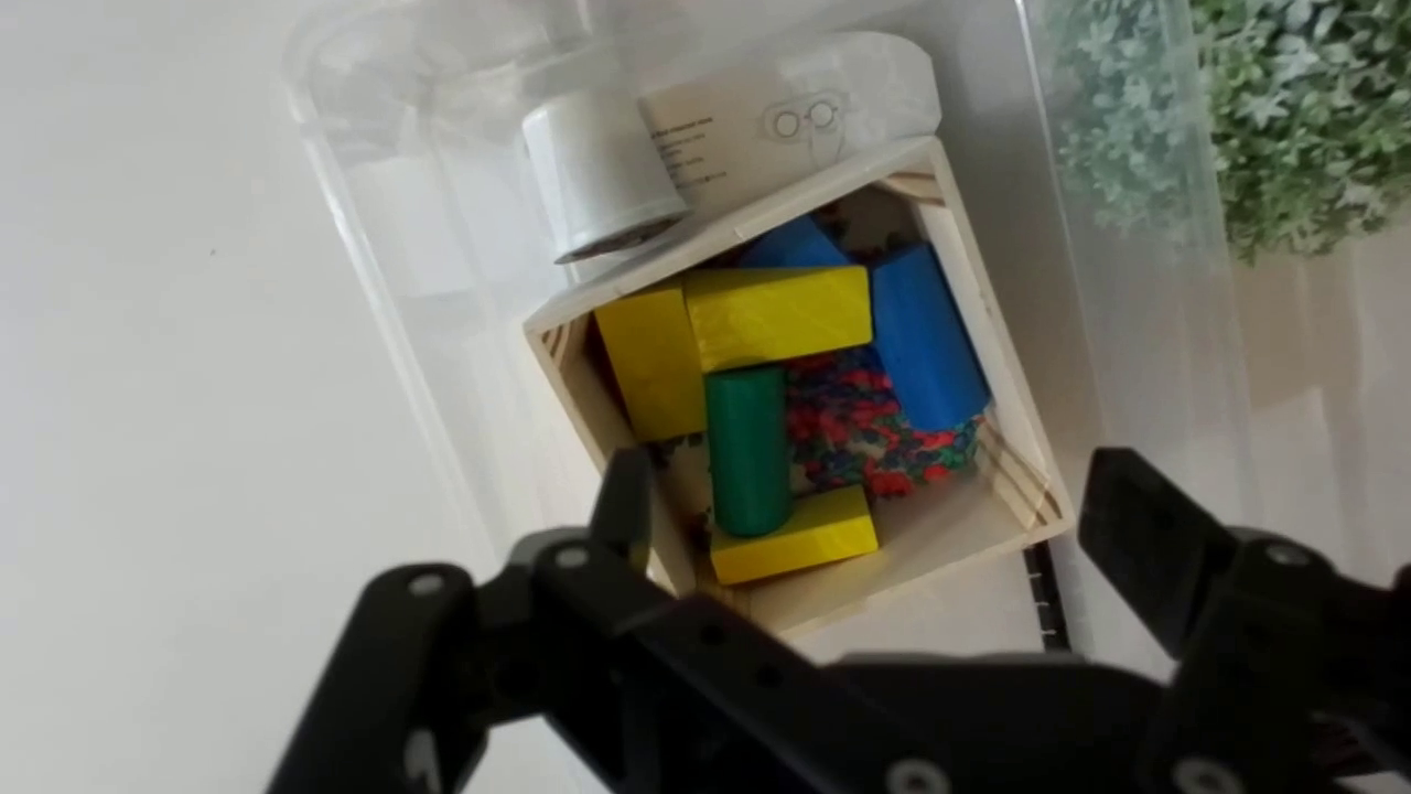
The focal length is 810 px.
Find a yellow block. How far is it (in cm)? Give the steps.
Position in the image: (810, 542)
Opposite edges: (709, 557), (871, 517)
Size in pixels = sqrt((871 - 709)**2 + (557 - 517)**2) = 167 px
Actual size ~ 6.0 cm
Depth = focal length * actual size / size in pixels = 810 * 6.0 / 167 = 29.1 cm
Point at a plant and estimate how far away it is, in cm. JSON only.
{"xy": [1302, 121], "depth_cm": 19.4}
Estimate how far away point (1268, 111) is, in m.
0.193
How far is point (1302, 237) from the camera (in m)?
0.217
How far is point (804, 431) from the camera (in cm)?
30.8
